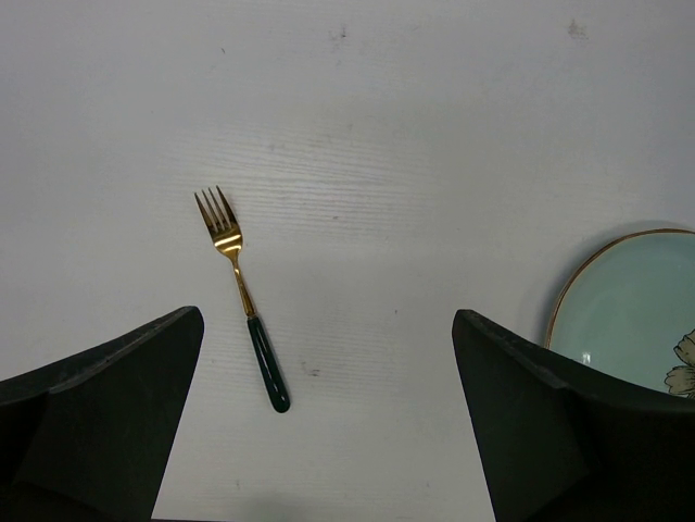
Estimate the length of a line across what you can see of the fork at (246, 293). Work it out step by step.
True size ~ 18.9 cm
Edge pixels: (208, 189), (289, 407)
Size in pixels = sqrt((289 - 208)**2 + (407 - 189)**2) = 233 px
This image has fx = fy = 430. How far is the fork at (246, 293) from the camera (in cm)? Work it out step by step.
Distance from the camera = focal length * true size / size in pixels = 430 * 18.9 / 233 = 34.9 cm
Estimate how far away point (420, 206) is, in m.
0.349
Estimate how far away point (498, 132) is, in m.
0.346
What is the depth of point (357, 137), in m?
0.341
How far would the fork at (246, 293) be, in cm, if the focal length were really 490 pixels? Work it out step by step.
Distance from the camera = focal length * true size / size in pixels = 490 * 18.9 / 233 = 39.7 cm
